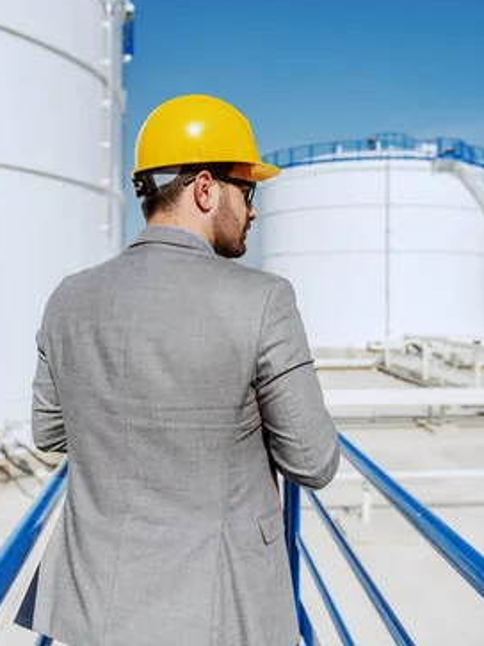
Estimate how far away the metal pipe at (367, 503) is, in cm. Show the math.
Endpoints: (367, 482), (364, 524)
Physical size: about 36.7 cm
Apparent size = sqrt((367 - 364)^2 + (524 - 482)^2) = 42 px
Focal length: about 660 px
Depth = focal length * physical size / apparent size = 660 * 36.7 / 42 = 576.7 cm
